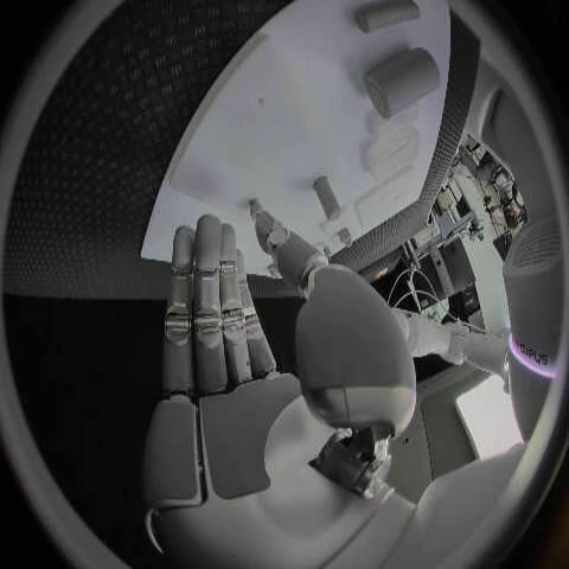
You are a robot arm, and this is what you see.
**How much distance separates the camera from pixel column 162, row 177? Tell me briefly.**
The camera sees pixel column 162, row 177 at a depth of 4.3 in.

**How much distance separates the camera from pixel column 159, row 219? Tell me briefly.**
The camera sees pixel column 159, row 219 at a depth of 5.3 in.

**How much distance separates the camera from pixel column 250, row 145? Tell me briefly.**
The camera sees pixel column 250, row 145 at a depth of 4.2 in.

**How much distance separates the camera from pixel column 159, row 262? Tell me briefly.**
The camera sees pixel column 159, row 262 at a depth of 7.5 in.

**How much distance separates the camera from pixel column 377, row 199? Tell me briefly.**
The camera sees pixel column 377, row 199 at a depth of 9.3 in.

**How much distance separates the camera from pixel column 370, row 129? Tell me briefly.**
The camera sees pixel column 370, row 129 at a depth of 4.7 in.

